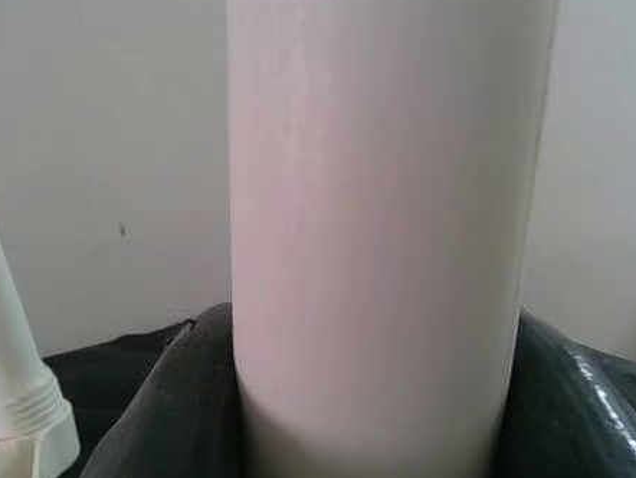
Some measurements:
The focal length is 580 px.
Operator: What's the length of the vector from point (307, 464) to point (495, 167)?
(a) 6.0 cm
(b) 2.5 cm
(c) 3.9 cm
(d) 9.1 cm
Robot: (c) 3.9 cm
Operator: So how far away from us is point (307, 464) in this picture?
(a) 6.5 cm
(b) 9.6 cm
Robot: (a) 6.5 cm
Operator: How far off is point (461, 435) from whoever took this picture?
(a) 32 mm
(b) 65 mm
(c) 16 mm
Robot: (b) 65 mm
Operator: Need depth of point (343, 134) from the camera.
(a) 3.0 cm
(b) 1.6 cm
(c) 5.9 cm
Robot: (c) 5.9 cm
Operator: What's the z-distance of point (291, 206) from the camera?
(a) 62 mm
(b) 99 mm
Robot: (a) 62 mm
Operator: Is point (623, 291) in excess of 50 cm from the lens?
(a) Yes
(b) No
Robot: (a) Yes
